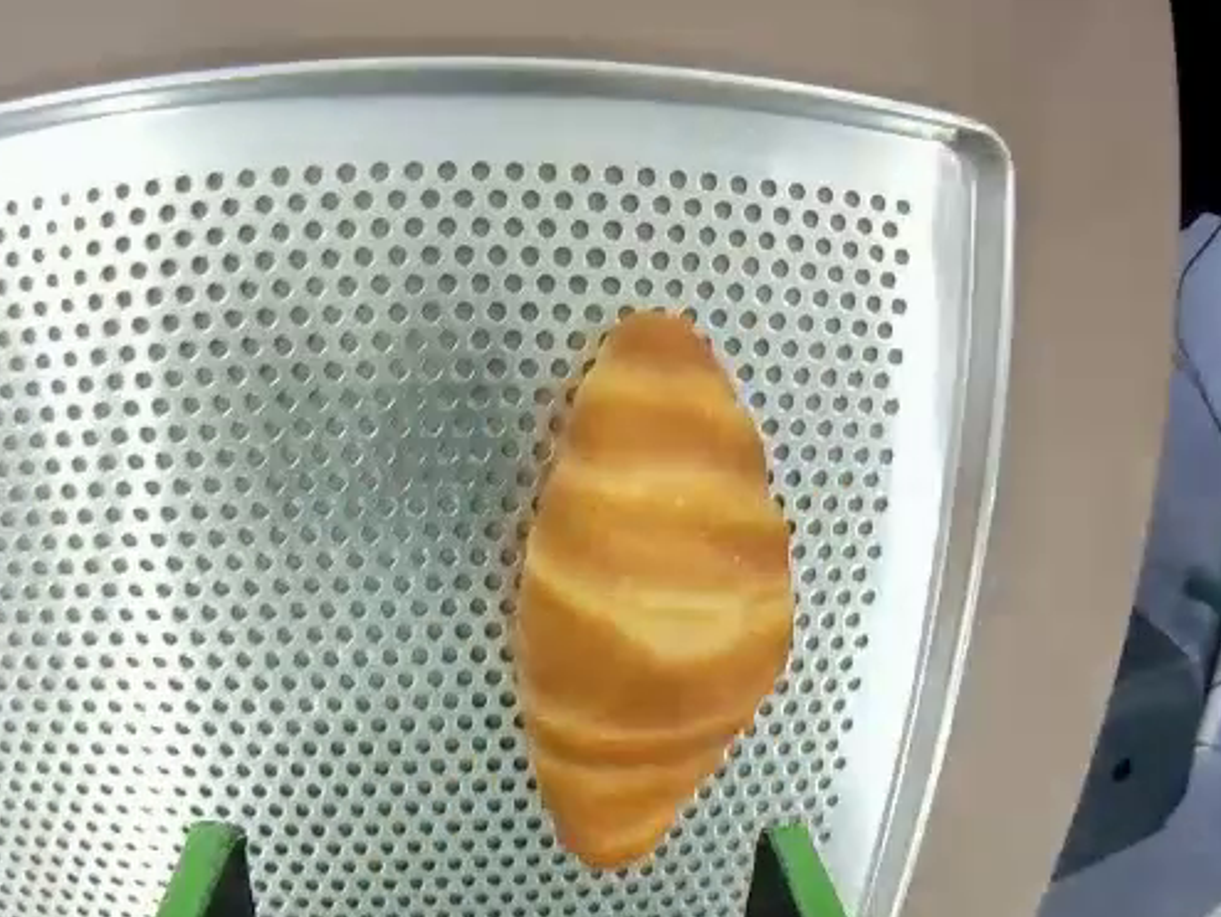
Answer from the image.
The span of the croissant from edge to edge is 0.066 metres.
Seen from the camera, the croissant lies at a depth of 0.191 metres.
